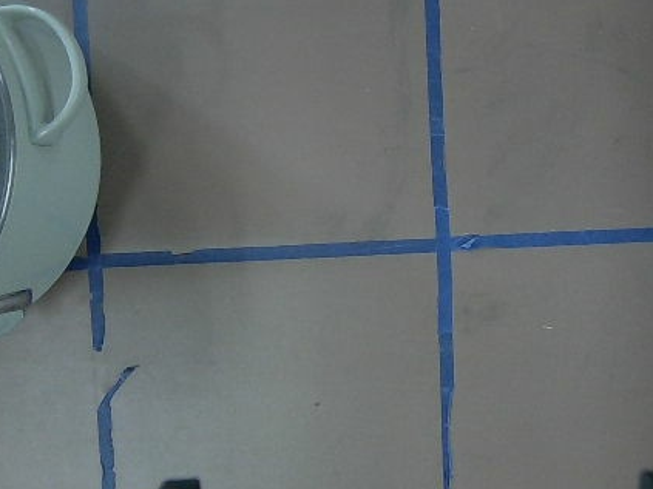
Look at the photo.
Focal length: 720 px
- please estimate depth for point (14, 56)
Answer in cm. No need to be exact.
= 37
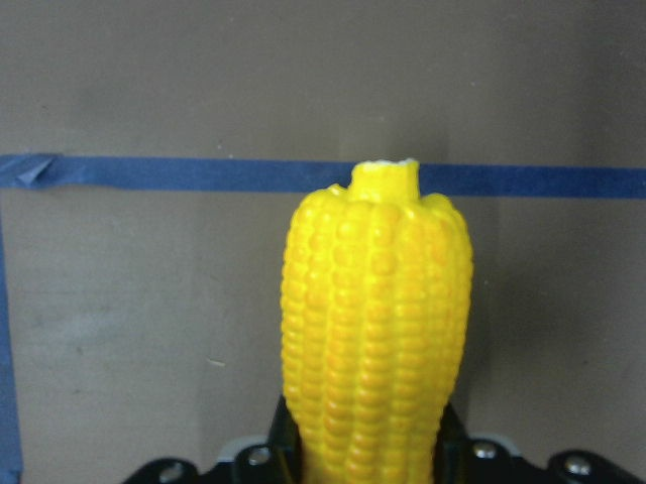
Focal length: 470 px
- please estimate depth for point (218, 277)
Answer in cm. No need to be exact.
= 15
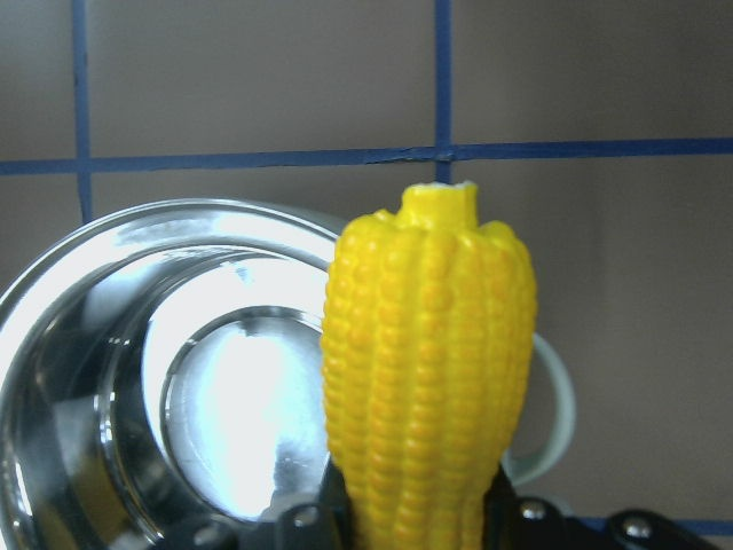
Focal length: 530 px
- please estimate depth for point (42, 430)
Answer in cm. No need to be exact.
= 26
